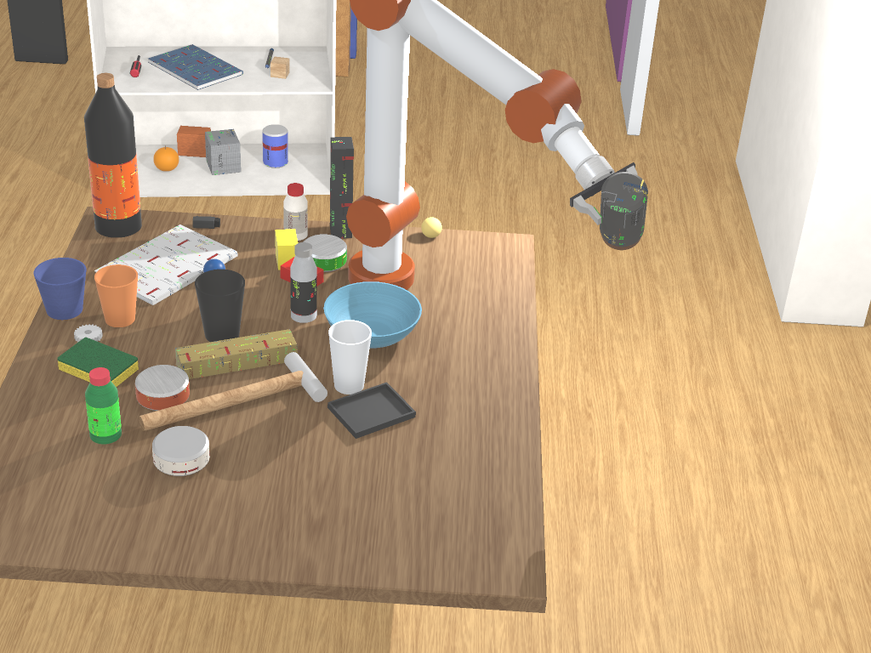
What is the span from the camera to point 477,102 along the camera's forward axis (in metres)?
4.638

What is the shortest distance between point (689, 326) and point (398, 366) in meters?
1.433

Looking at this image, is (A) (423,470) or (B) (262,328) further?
(B) (262,328)

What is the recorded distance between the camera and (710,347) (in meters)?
3.559

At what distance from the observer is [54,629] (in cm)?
268.5

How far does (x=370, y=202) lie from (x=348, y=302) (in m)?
0.179

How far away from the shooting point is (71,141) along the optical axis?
427.7 centimetres

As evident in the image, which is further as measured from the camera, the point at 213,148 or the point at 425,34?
the point at 213,148

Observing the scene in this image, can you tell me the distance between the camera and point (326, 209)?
402.2 centimetres

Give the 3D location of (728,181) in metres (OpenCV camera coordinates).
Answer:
(0.884, -0.437, 4.280)

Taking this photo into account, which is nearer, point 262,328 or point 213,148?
point 262,328

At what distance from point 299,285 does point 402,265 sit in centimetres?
23.2

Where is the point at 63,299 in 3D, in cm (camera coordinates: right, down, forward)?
(-63.5, -4.6, 242.2)

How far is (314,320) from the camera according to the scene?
2.490 meters

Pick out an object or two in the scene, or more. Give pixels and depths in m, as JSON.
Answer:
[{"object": "cup", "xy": [220, 303], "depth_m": 2.357}]

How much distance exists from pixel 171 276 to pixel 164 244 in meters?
0.113

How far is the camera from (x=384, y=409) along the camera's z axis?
7.512 feet

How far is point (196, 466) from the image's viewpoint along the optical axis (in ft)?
6.998
